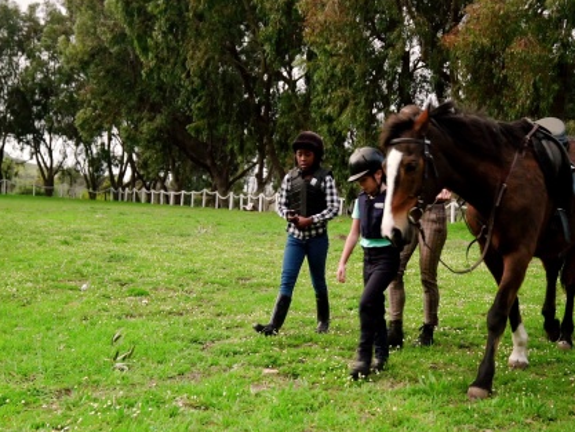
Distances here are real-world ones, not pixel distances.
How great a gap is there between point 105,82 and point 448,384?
39881 mm

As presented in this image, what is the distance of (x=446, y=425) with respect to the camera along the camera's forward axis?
4159mm

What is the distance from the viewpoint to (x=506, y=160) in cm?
512

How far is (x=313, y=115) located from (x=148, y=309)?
22.2m

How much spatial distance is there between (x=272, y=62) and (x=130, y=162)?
27421 millimetres

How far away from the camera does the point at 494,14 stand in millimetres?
18137

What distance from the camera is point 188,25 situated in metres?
33.0

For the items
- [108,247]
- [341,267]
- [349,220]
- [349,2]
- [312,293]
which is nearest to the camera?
[341,267]

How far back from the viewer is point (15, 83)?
168 ft

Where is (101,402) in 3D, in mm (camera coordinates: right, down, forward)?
(-1503, 1514, 4755)

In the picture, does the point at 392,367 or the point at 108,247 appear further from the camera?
the point at 108,247

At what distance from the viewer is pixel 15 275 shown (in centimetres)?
1062

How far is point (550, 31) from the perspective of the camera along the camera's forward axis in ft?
59.4

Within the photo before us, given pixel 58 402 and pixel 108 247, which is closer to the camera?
pixel 58 402

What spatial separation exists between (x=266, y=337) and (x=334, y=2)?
17.9 metres

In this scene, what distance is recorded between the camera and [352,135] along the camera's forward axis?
2863cm

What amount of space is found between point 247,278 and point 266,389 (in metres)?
6.40

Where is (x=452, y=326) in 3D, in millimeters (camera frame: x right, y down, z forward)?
(2248, 1499, 7537)

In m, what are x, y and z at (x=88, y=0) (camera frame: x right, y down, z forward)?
(-13.94, -15.20, 41.64)

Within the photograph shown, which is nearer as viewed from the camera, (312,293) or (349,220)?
(312,293)

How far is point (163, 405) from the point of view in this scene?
4687 millimetres

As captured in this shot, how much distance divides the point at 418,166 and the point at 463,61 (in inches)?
656

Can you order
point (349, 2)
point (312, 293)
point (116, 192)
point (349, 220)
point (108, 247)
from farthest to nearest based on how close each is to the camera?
point (116, 192) > point (349, 220) > point (349, 2) > point (108, 247) > point (312, 293)
